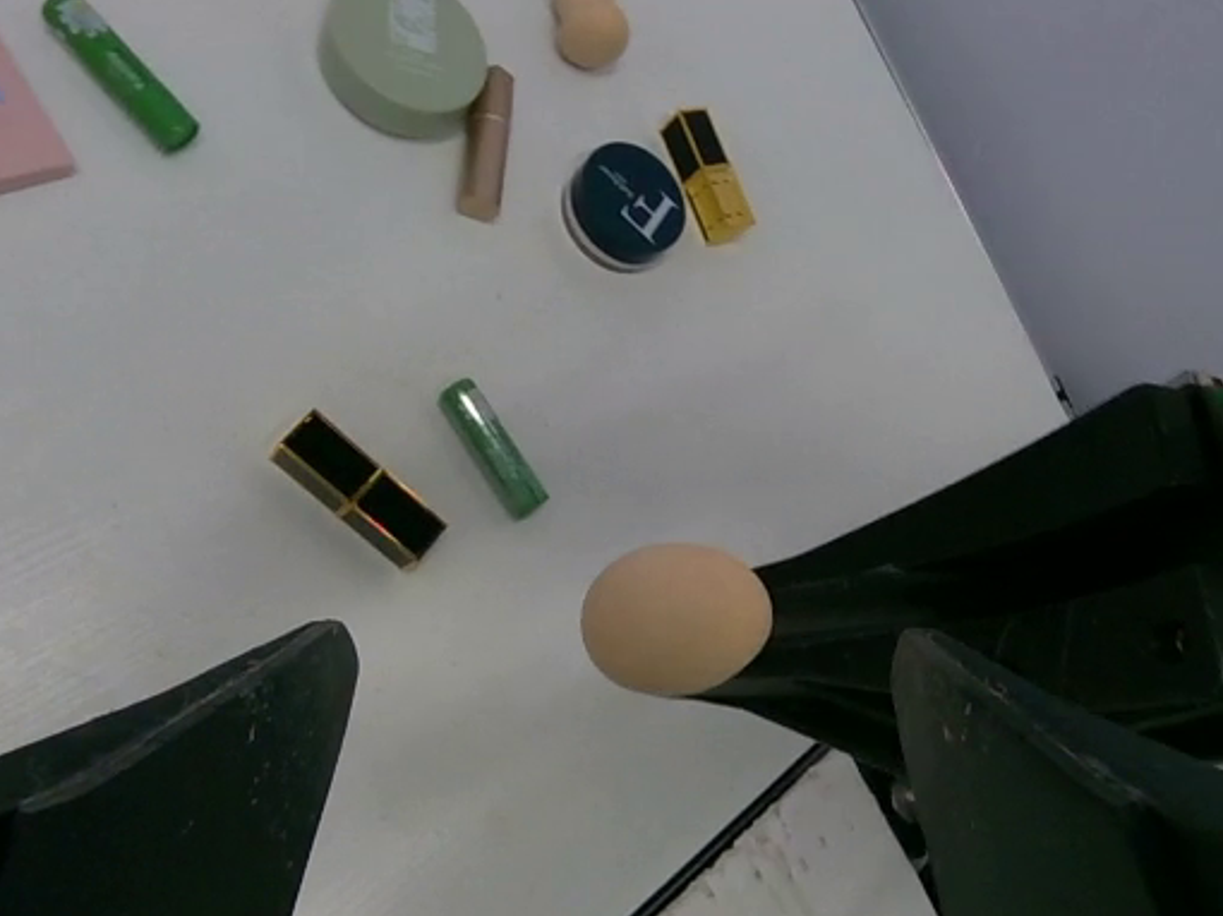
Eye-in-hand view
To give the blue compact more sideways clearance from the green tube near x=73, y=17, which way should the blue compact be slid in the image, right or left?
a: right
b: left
a: right

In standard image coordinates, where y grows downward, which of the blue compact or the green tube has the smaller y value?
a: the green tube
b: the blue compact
a: the green tube

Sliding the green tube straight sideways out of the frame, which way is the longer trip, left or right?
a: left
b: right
b: right

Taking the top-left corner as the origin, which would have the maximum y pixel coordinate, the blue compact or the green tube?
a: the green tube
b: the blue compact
b: the blue compact

